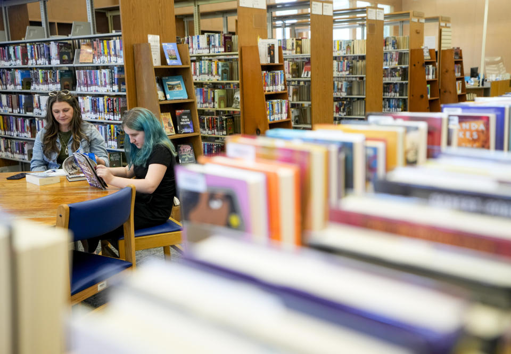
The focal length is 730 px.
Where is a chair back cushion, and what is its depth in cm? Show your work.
Position in the image: (99, 214)
Endpoints: (69, 228), (131, 199)
Size in pixels = √((131 − 69)² + (228 − 199)²) = 68 px
Real size ≈ 37.7 cm
Distance from the camera = focal length × real size / size in pixels = 730 × 37.7 / 68 = 404.7 cm
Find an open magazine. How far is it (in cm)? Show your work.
Position in the image: (83, 168)
Endpoints: (66, 158), (106, 186)
Size in pixels = √((106 − 66)² + (186 − 158)²) = 49 px
Real size ≈ 32.1 cm
Distance from the camera = focal length × real size / size in pixels = 730 × 32.1 / 49 = 478.2 cm
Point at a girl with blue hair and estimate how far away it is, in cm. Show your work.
Position in the image: (145, 169)
Endpoints: (141, 108), (148, 226)
Size in pixels = √((148 − 141)² + (226 − 108)²) = 118 px
Real size ≈ 80.7 cm
Distance from the camera = focal length × real size / size in pixels = 730 × 80.7 / 118 = 499.2 cm
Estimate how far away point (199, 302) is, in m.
2.14
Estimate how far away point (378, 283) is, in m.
2.14
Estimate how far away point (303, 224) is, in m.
2.47
